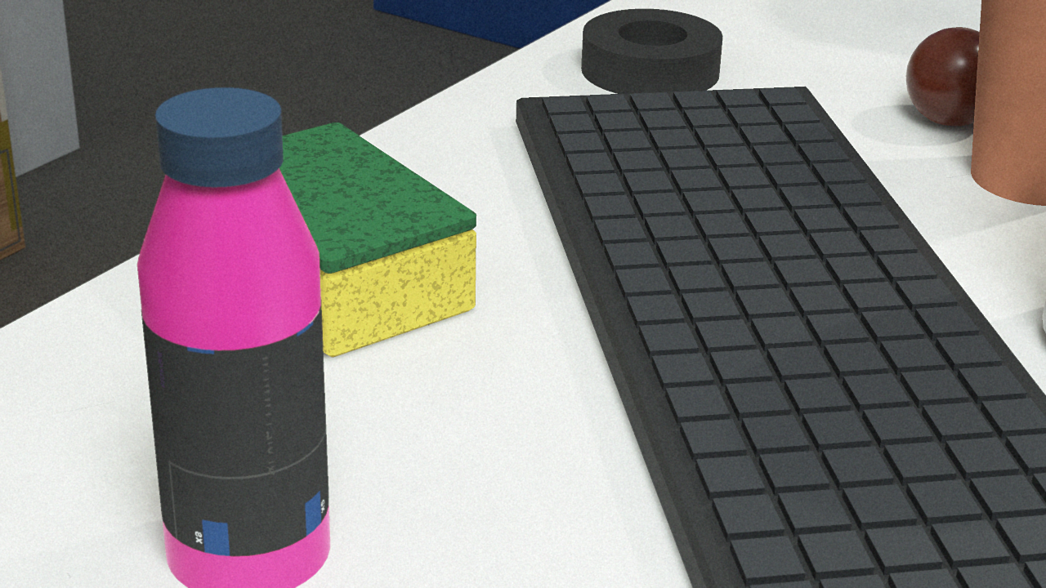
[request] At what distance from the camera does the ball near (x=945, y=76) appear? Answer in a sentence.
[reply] Relative to the camera, the ball near (x=945, y=76) sits at a depth of 718 mm.
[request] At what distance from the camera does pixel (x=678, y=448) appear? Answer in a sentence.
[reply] Relative to the camera, pixel (x=678, y=448) sits at a depth of 500 mm.
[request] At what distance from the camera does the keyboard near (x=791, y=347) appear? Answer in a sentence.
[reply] Relative to the camera, the keyboard near (x=791, y=347) sits at a depth of 545 mm.
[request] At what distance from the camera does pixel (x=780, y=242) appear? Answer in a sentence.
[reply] Relative to the camera, pixel (x=780, y=242) sits at a depth of 608 mm.
